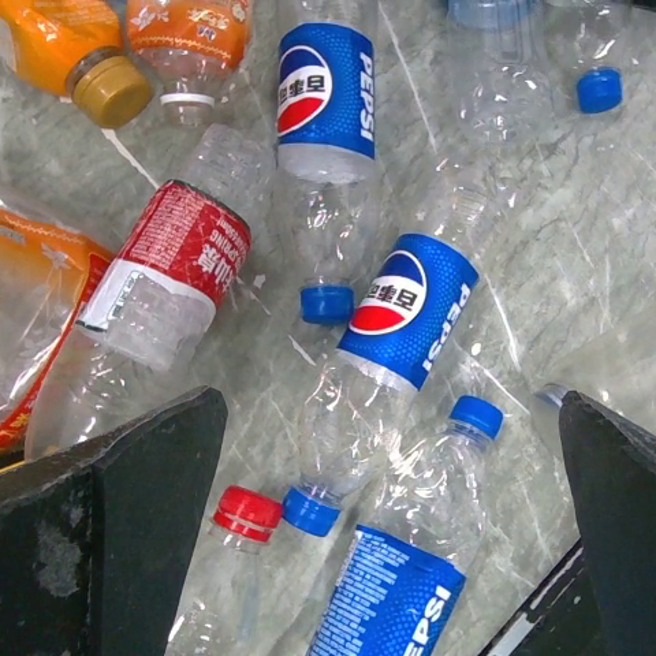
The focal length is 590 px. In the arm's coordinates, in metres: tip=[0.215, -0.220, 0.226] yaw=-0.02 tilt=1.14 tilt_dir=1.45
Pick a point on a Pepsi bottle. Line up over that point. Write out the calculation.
Pepsi bottle: at (409, 310)
Spot straight below the gripper: (327, 439)
Gap right in the image: about 0.038 m
Gap up in the image: about 0.068 m
Image right, in the arm's axes = (cos(yaw), sin(yaw)) = (cos(-0.02), sin(-0.02)) = (1.000, -0.020)
Image up, in the arm's axes = (-sin(yaw), cos(yaw)) = (0.020, 1.000)
Move = gap right * image right + gap up * image up = 0.038 * (1.000, -0.020) + 0.068 * (0.020, 1.000) = (0.039, 0.067) m
Target = tip + move = (0.215, -0.220) + (0.039, 0.067) = (0.254, -0.153) m
Length of the move = sqrt(0.039^2 + 0.067^2) = 0.078 m
Lined up before moving (within 0.02 m)? 0.078 >= 0.02, so no
